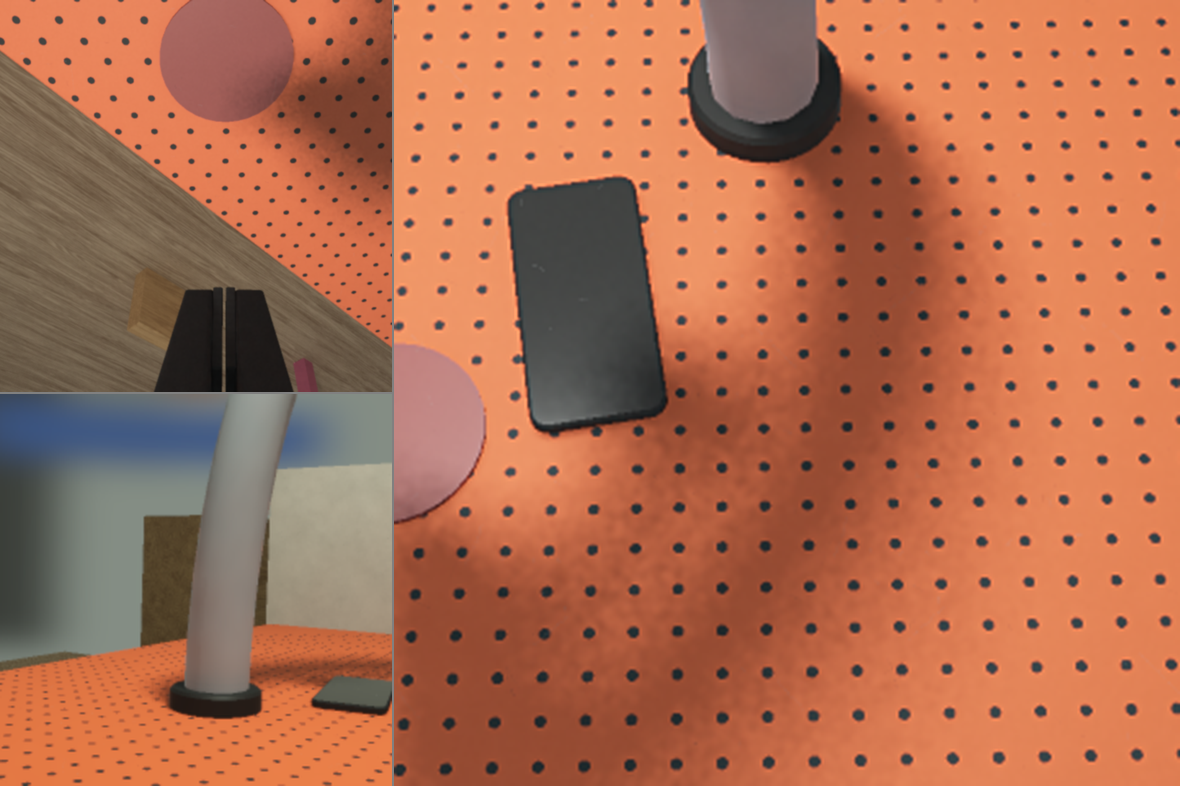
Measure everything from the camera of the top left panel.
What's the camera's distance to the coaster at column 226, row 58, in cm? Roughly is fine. roughly 34 cm
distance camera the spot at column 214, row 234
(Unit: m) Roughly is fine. roughly 1.68 m
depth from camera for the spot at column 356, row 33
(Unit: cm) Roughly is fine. roughly 33 cm
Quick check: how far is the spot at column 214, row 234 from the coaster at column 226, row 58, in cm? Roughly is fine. roughly 137 cm
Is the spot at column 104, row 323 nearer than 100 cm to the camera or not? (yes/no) no
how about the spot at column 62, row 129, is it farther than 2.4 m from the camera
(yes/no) no
